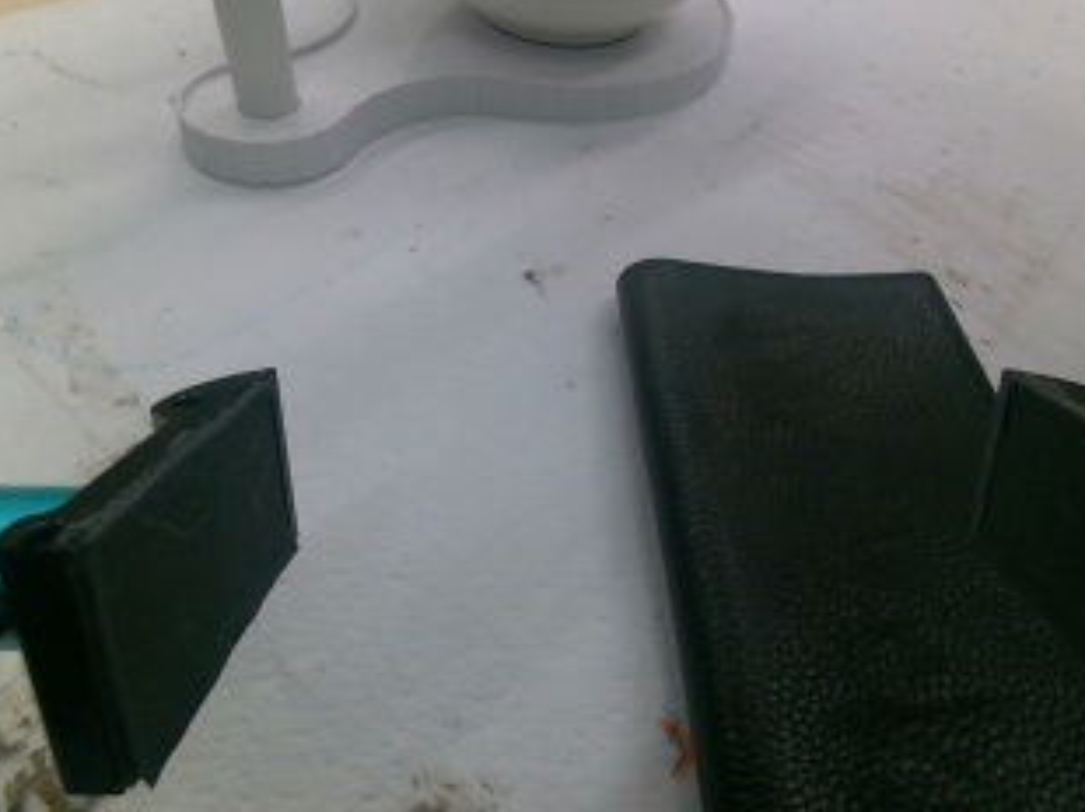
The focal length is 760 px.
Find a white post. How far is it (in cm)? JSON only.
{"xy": [257, 99], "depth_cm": 25.0}
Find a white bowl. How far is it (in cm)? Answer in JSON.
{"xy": [565, 8], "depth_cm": 28.0}
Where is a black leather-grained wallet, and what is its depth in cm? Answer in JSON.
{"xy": [904, 684], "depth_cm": 14.2}
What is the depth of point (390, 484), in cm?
17.8
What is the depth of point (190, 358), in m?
0.197
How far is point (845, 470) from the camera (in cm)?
17.5
